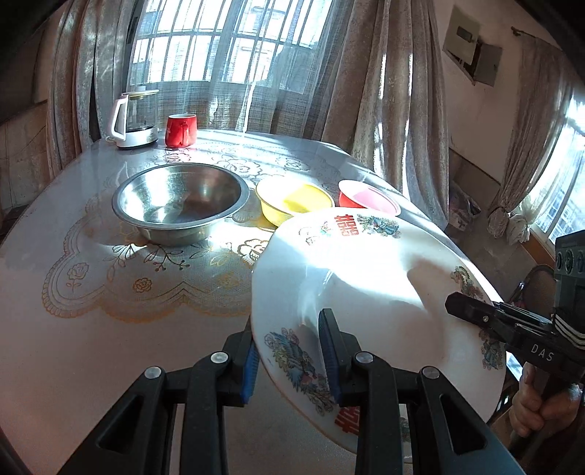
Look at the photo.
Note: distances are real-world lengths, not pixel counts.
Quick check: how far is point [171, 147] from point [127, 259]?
about 43.9 cm
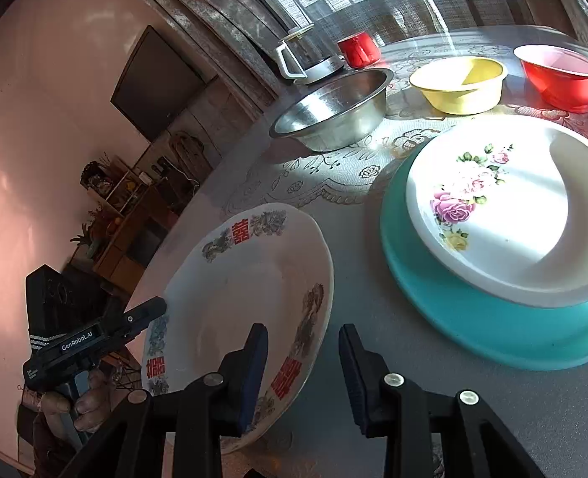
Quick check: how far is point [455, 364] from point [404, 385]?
about 5.7 cm
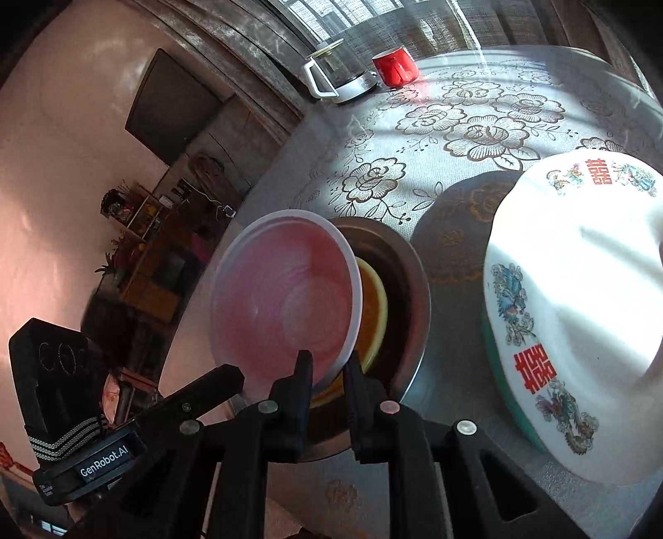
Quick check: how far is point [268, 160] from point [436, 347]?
about 164.5 cm
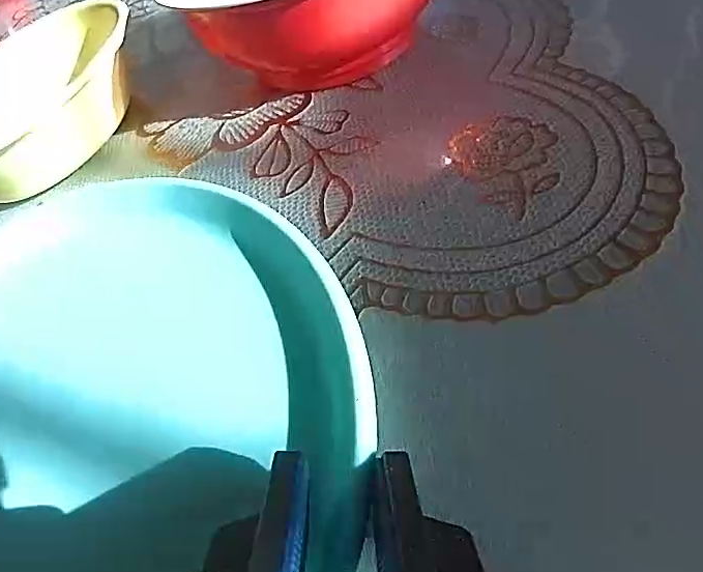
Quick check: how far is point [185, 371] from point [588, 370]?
about 10.4 cm
